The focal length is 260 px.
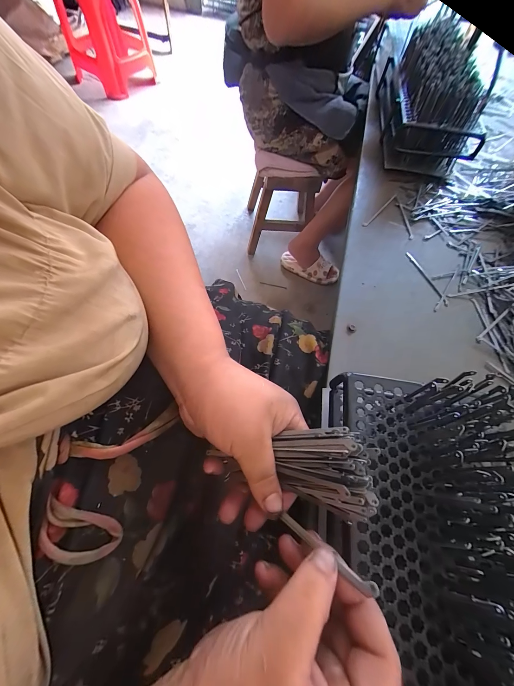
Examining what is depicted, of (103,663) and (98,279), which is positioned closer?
(98,279)

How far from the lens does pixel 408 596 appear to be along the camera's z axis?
176 mm

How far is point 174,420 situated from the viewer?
8.86 inches

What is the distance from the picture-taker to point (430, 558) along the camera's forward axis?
18.6 centimetres

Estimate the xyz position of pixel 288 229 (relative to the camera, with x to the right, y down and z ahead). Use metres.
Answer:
(0.118, -0.423, 0.979)

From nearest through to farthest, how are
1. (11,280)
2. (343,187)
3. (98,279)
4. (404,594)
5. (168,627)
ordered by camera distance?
(11,280), (98,279), (404,594), (168,627), (343,187)

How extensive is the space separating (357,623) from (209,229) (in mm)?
1203

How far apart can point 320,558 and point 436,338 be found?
346mm

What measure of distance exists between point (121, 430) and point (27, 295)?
118 millimetres

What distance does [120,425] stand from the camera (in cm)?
20.2

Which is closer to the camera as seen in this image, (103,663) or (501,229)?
(103,663)

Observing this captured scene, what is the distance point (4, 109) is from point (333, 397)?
1.022ft

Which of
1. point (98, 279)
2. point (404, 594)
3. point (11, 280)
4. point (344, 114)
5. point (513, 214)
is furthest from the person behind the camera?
point (344, 114)

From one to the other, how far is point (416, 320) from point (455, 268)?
13.7 centimetres

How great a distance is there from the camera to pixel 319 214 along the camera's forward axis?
957mm

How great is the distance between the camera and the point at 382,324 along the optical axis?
0.39m

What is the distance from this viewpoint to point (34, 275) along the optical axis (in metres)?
0.13

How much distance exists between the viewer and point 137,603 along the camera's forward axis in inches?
7.35

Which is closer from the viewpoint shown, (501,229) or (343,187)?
(501,229)

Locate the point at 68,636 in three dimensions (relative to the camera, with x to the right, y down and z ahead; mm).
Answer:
(-118, 183, 164)

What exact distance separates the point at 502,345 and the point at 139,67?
2090 mm

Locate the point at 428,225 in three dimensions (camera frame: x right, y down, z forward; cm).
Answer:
(31.5, -21.5, 48.2)

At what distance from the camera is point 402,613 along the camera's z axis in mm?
172
